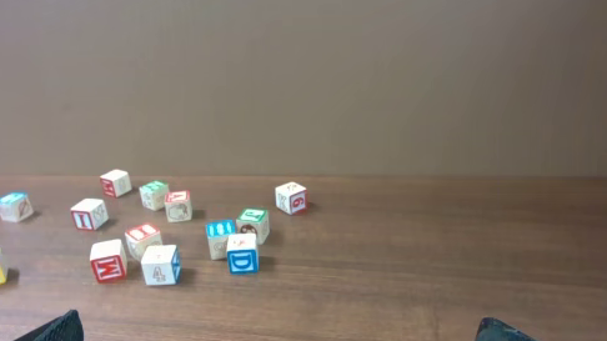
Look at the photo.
What distance separates the spot at pixel (x=512, y=140) from the camera? I need it in centimeters.
Answer: About 59.2 centimetres from the camera.
Give an estimate of the distance between the spot at pixel (x=512, y=140) and the spot at pixel (x=550, y=314). I need it in centimeters.
Answer: Close to 30.2 centimetres.
Let me know the depth of the spot at pixel (x=370, y=205). I need it in centimeters.
Answer: I'd estimate 54.6 centimetres.
In terms of depth, which comes first from the camera: the spot at pixel (x=550, y=314) or the spot at pixel (x=545, y=262)?
Answer: Should be the spot at pixel (x=550, y=314).
Need depth of the spot at pixel (x=200, y=242) from the camera. I need it in centimeters.
Answer: Estimated at 47.2 centimetres.
How far is the spot at pixel (x=200, y=242) from the spot at pixel (x=76, y=317)? I need it in centimeters.
Answer: approx 39.3 centimetres
